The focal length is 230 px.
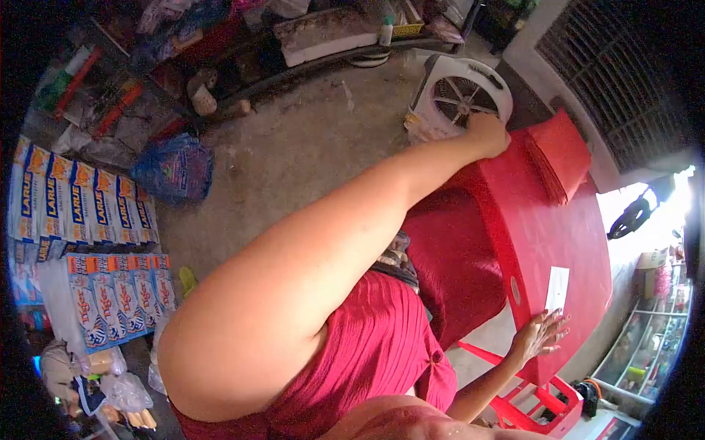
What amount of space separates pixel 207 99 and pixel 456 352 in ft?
5.418

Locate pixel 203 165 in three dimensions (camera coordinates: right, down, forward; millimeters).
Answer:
(-684, -279, 830)

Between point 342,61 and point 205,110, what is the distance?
692mm

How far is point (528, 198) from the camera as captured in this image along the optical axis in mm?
359

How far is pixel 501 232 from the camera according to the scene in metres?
0.390

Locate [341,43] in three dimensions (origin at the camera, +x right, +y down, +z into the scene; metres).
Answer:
(-0.063, -0.862, 0.806)

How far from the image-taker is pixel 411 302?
21.4 centimetres

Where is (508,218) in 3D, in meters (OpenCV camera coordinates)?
(0.294, -0.016, 0.364)

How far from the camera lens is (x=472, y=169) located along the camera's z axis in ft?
1.287

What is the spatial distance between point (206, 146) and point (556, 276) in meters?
1.357

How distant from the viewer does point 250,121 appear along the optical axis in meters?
0.930

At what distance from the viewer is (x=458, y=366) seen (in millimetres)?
885

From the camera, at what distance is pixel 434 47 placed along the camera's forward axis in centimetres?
83.1

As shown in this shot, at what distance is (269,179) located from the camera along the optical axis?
2.943 feet

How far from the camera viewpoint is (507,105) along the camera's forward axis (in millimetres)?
513
